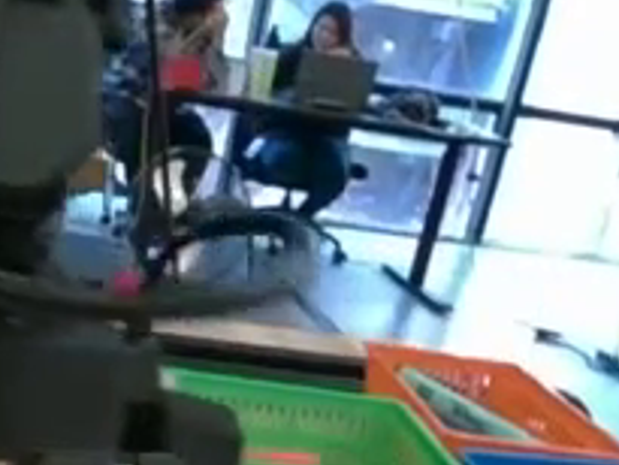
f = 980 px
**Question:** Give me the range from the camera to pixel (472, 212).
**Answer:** Approx. 5.12 m

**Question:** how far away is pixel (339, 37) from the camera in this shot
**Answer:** Approx. 4.48 m

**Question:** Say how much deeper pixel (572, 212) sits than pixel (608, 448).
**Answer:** Approx. 4.63 m

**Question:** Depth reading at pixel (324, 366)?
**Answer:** Approx. 0.75 m

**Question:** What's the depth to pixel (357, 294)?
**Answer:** Approx. 4.27 m

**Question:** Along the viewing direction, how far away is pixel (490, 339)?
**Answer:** Approx. 4.01 m

